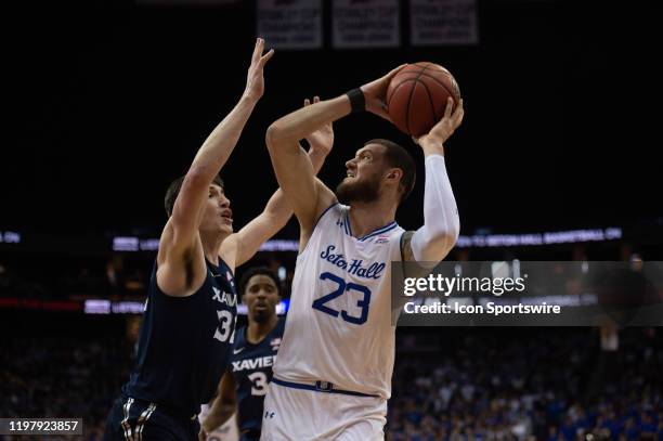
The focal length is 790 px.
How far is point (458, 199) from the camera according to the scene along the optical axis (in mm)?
26984

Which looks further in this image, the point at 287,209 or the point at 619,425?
the point at 619,425

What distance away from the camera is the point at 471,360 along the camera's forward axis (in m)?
24.5

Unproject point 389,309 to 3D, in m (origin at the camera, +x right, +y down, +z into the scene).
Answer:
(0.27, 0.41, 3.69)

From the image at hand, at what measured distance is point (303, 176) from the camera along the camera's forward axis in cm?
380

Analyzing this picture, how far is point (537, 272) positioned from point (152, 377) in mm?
22893

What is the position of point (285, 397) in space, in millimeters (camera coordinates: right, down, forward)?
(-209, 803, 3604)

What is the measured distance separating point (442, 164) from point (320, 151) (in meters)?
1.07

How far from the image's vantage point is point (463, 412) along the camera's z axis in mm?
20328

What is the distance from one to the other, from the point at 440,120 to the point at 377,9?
15.1 metres

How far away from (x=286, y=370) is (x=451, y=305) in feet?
52.7

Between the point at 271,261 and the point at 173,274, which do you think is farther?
the point at 271,261

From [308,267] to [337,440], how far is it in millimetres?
823

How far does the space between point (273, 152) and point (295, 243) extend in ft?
69.3

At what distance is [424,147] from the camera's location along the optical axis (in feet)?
11.6

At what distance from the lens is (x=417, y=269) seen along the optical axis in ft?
12.0

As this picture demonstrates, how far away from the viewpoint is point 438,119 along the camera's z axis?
3.78 m

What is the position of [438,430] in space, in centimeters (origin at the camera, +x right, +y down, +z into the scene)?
(254, 501, 1889)

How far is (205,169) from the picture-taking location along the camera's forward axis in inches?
132

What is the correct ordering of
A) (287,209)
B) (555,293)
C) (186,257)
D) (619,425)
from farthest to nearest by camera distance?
(555,293)
(619,425)
(287,209)
(186,257)

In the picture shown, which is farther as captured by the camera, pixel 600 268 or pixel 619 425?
pixel 600 268

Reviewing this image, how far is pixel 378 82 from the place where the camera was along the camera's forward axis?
3.92 meters

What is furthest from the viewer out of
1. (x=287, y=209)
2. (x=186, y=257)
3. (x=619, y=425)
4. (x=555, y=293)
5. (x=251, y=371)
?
(x=555, y=293)
